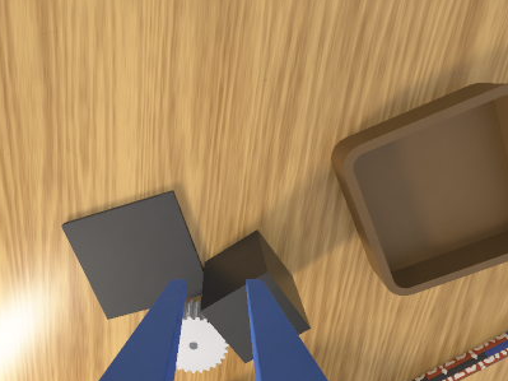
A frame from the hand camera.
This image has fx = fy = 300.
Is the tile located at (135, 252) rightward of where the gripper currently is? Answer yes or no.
no
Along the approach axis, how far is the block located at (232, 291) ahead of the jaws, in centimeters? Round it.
about 4cm
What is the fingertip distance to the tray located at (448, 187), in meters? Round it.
about 0.17m
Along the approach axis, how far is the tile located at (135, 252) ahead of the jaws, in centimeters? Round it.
about 8cm
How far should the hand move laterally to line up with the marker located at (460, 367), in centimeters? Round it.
18cm to the right
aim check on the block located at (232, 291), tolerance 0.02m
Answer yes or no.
no
